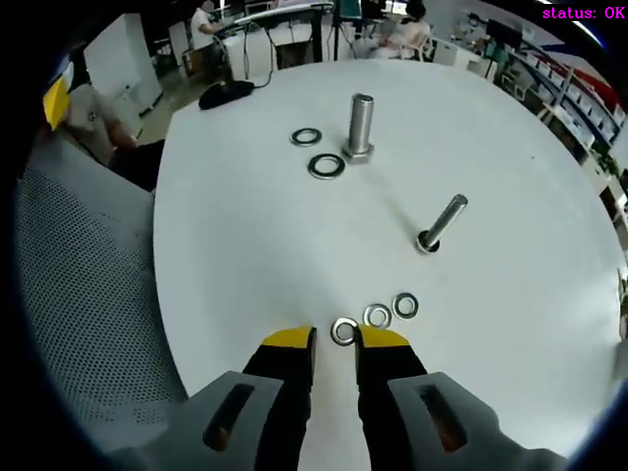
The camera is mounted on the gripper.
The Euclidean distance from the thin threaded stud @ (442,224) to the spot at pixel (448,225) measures 0.4 centimeters.
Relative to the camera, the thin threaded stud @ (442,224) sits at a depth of 12.1 centimeters.
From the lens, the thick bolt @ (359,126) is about 16.2 centimeters away.
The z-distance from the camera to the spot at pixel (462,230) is 15.8 centimeters.
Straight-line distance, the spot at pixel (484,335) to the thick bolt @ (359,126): 20.3 centimeters.
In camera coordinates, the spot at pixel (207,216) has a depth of 16.8 centimeters.
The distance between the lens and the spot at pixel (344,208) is 16.9 centimeters.
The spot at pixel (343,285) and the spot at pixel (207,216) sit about 13.5 centimeters from each other.
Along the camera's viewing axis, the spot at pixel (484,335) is 11.4 centimeters out.
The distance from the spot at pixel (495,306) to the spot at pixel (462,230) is 7.5 centimeters.
